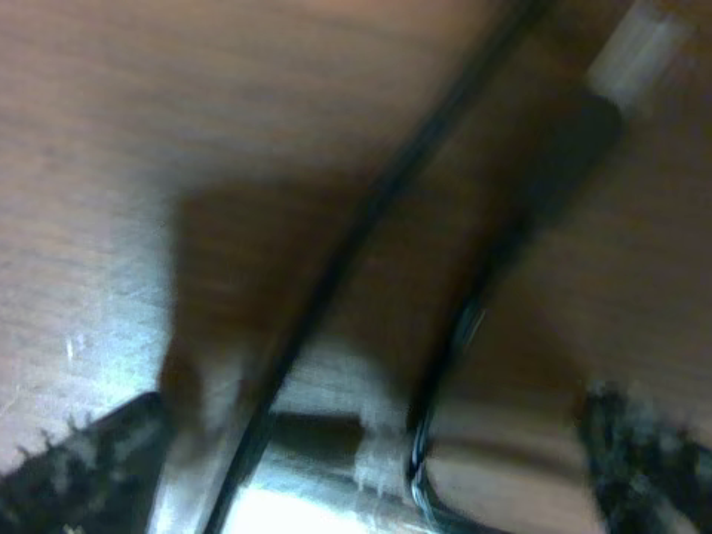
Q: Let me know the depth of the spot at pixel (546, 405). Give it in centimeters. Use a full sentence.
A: Measured from the camera, the spot at pixel (546, 405) is 10.0 cm away.
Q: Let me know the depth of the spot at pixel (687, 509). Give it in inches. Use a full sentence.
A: The spot at pixel (687, 509) appears at a camera distance of 2.6 in.
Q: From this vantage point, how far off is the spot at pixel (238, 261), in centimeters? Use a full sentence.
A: Seen from the camera, the spot at pixel (238, 261) lies at a depth of 9.4 cm.
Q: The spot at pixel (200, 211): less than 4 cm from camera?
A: No.
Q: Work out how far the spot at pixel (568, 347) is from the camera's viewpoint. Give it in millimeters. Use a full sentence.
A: In this image, the depth of the spot at pixel (568, 347) is roughly 97 mm.
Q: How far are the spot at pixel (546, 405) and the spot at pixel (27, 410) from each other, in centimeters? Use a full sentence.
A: The distance from the spot at pixel (546, 405) to the spot at pixel (27, 410) is 10.9 cm.
